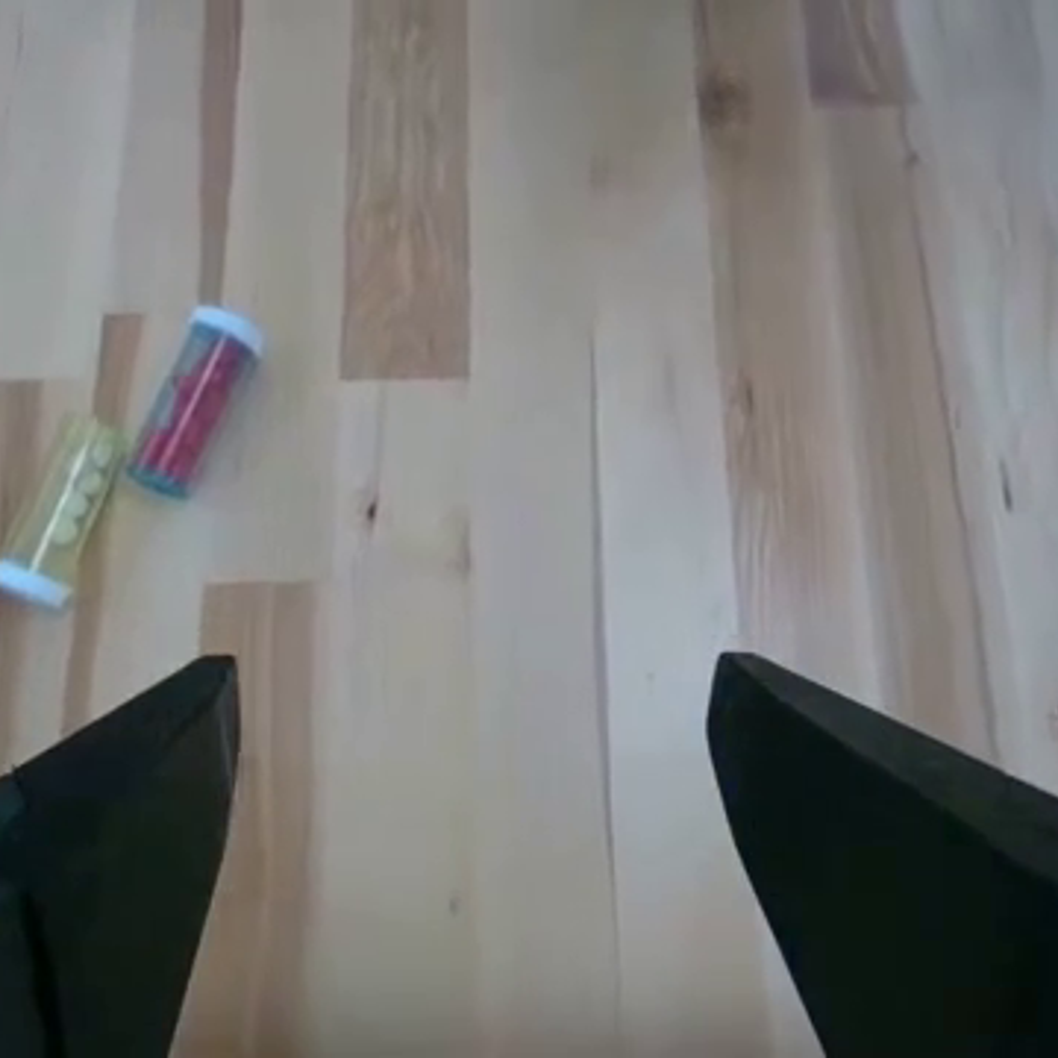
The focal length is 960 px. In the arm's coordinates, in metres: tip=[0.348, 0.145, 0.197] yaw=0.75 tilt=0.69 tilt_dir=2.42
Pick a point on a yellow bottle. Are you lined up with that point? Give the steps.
Yellow bottle: pixel (36, 568)
Going straight down, the gripper lands at: (478, 801)
Error right in the picture ≈ -0.140 m
Error up in the picture ≈ 0.070 m
Picture right, in the arm's axes = (cos(yaw), sin(yaw)) = (cos(0.75), sin(0.75)) = (0.732, 0.682)
Picture up, in the arm's axes = (-sin(yaw), cos(yaw)) = (-0.682, 0.732)
Move = error right · picture right + error up · picture up = -0.140 · (0.732, 0.682) + 0.070 · (-0.682, 0.732) = (-0.150, -0.044) m
Target = tip + move = (0.348, 0.145) + (-0.150, -0.044) = (0.198, 0.101) m
Distance to move = √((-0.150)² + (-0.044)²) = 0.156 m
Lined up (within 0.02 m)? 0.156 ≥ 0.02, so no
